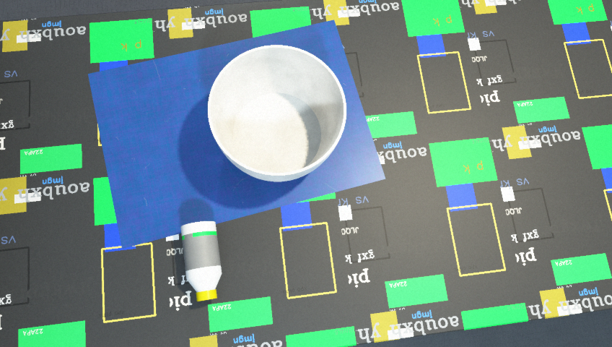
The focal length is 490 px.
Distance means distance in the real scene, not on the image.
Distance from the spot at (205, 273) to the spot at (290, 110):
30.6 cm
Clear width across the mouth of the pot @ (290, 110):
19.4 cm
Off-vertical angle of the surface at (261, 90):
21 degrees
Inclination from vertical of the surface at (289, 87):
19 degrees
